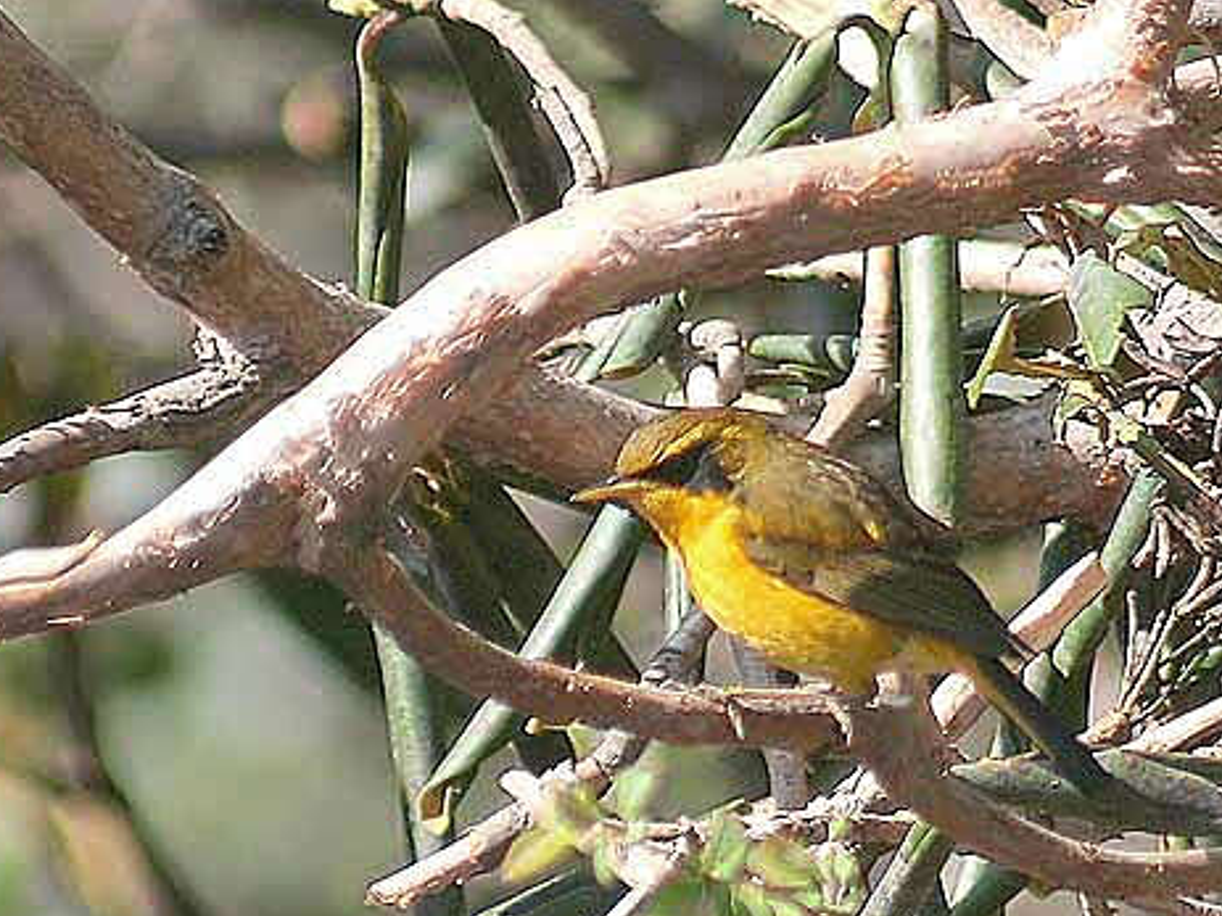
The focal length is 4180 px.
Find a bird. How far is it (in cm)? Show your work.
Position in the image: (822, 563)
Edge pixels: (632, 436), (1107, 774)
Apparent size = √((1107 - 632)² + (774 - 436)²) = 583 px
Real size ≈ 12.7 cm
Depth = focal length · real size / apparent size = 4180 · 12.7 / 583 = 91.1 cm
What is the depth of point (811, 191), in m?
0.691
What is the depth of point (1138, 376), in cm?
91.5
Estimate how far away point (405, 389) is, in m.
0.660
